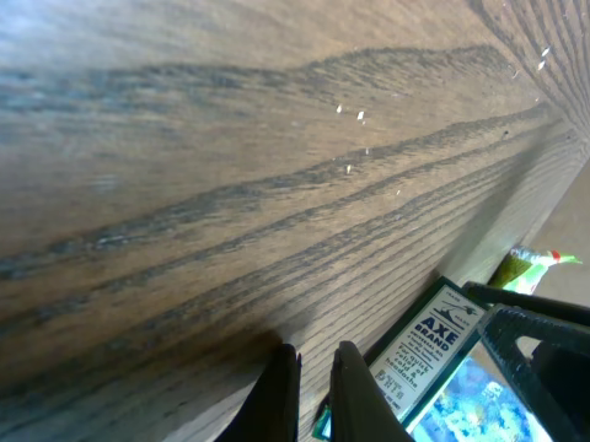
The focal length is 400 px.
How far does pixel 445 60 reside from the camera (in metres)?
0.077

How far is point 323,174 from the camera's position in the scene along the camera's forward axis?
6.6 cm

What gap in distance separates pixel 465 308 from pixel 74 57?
194 mm

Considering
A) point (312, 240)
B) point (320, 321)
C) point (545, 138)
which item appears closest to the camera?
point (312, 240)

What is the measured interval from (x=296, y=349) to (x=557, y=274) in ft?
2.991

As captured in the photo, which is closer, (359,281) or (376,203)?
(376,203)

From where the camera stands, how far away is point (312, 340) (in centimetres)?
10.8

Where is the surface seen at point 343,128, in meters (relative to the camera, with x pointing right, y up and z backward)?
(0.008, 0.015, -0.063)

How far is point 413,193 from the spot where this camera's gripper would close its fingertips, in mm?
51

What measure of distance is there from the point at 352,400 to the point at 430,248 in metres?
0.100

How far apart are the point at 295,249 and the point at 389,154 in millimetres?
28

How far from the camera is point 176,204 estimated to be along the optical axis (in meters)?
0.046

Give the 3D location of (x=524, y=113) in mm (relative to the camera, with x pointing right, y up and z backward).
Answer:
(88, 41, -150)

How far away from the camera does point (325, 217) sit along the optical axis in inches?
2.96

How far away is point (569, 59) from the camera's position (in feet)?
0.520

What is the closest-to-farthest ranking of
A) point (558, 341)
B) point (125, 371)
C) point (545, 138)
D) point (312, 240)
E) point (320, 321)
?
point (125, 371), point (312, 240), point (320, 321), point (558, 341), point (545, 138)

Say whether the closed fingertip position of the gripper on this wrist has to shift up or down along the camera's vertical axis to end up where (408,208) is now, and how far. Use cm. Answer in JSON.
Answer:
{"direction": "up", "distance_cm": 3.7}

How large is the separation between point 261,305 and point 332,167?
2.9cm

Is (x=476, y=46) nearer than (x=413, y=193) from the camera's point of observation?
Yes

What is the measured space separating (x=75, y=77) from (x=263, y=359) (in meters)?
0.073

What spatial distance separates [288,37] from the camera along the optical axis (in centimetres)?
4.5

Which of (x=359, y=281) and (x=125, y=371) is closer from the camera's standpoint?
(x=125, y=371)

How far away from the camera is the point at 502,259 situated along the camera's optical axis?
1.548ft

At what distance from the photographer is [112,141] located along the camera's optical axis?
3.7 cm

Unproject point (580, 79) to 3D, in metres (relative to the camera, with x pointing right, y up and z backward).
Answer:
(0.149, 0.074, -0.203)

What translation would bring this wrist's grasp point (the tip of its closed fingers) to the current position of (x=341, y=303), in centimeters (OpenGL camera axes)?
(1.1, 1.1, -1.4)

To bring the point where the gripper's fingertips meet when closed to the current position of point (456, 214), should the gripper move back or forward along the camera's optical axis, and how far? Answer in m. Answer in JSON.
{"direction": "forward", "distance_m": 0.059}
